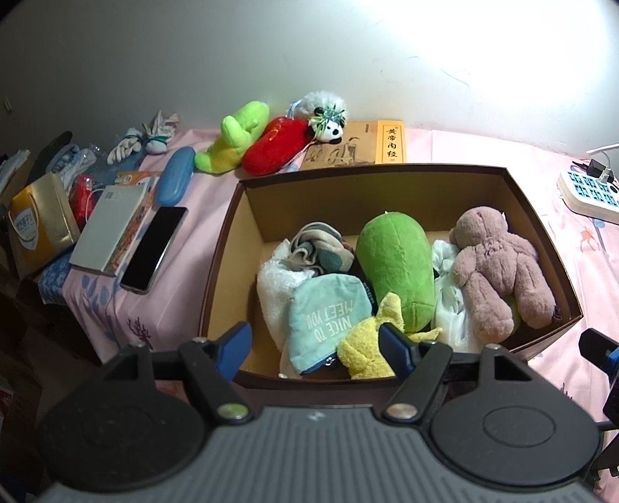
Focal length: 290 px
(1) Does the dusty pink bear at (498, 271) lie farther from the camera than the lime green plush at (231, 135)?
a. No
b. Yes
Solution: a
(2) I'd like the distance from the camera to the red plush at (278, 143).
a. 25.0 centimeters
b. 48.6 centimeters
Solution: b
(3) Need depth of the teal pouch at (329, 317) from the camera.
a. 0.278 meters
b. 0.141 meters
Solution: a
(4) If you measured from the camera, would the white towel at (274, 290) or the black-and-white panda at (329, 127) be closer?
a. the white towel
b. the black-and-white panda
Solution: a
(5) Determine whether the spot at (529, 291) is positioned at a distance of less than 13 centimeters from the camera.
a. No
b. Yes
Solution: a
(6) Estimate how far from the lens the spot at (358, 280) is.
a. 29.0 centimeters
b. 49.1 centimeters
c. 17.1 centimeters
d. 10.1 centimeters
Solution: a
